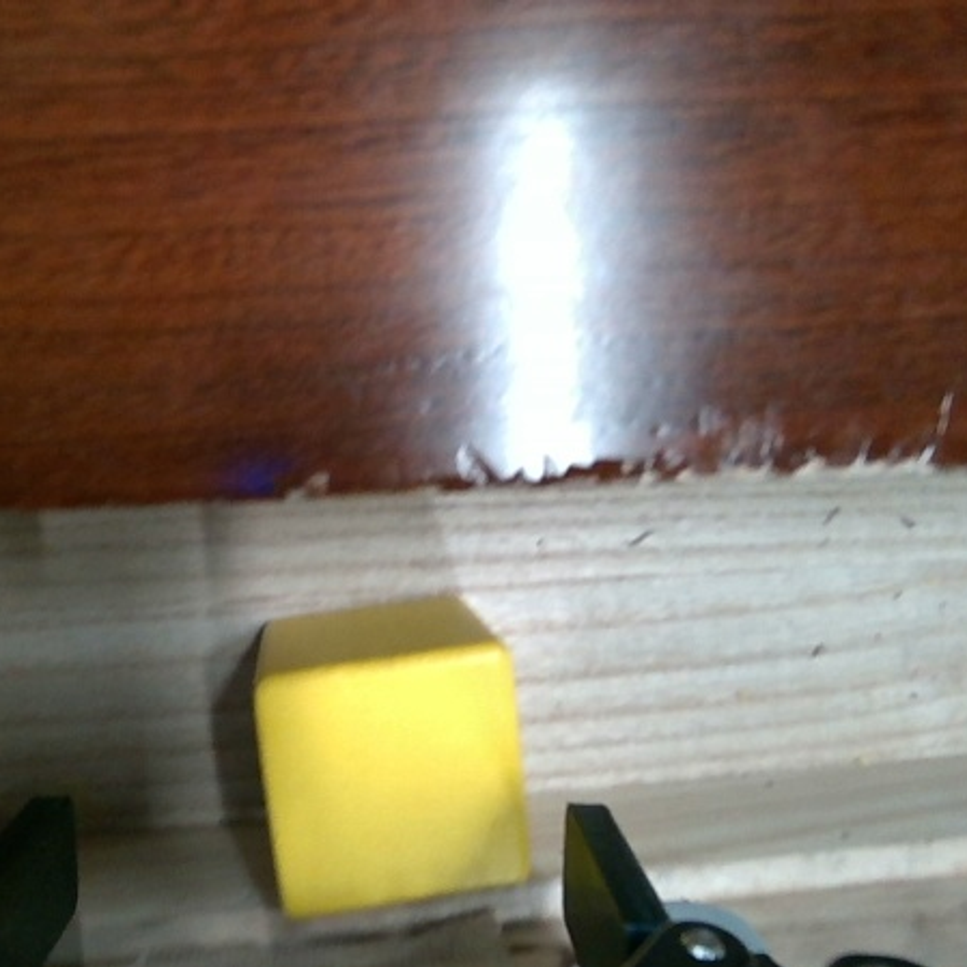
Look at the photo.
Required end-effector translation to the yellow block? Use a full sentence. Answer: The end effector reaches the yellow block with its fingertips after moving 1.2 centimetres right, 2.0 centimetres up and 0.5 centimetres back.
